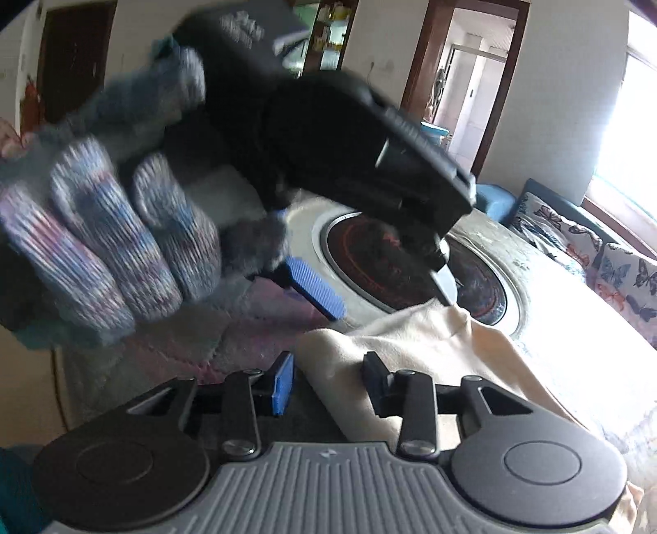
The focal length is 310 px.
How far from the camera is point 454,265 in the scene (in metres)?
0.358

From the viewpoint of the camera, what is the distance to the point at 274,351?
0.632ft

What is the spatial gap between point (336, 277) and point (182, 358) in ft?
0.519

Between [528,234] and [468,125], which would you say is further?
[468,125]

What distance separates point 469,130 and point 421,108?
2.125 m

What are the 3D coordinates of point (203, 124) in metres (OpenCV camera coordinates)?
(-0.045, -0.057, 0.091)

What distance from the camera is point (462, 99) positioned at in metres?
3.456

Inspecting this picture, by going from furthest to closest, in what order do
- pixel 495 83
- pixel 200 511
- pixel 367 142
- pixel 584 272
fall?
pixel 495 83
pixel 584 272
pixel 367 142
pixel 200 511

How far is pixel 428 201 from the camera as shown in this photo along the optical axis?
0.369ft

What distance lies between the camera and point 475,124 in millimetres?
3658

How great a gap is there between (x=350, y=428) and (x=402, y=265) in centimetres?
23.1

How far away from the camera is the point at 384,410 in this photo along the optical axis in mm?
95

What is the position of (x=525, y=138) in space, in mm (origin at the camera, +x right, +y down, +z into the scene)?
(1365, -1020, 1604)

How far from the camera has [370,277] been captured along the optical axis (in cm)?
29.7

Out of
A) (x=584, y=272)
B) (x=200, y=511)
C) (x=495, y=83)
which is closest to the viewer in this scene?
(x=200, y=511)

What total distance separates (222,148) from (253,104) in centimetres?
2.1

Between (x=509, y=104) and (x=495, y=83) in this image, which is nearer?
(x=509, y=104)

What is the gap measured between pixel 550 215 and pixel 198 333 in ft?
6.490

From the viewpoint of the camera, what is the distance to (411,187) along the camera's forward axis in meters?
0.108

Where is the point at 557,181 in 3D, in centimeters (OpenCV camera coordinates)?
(154.1, -70.1, 153.3)

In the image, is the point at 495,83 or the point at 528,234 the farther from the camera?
the point at 495,83

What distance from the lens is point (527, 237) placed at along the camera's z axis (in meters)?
1.419

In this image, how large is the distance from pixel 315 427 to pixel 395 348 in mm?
61
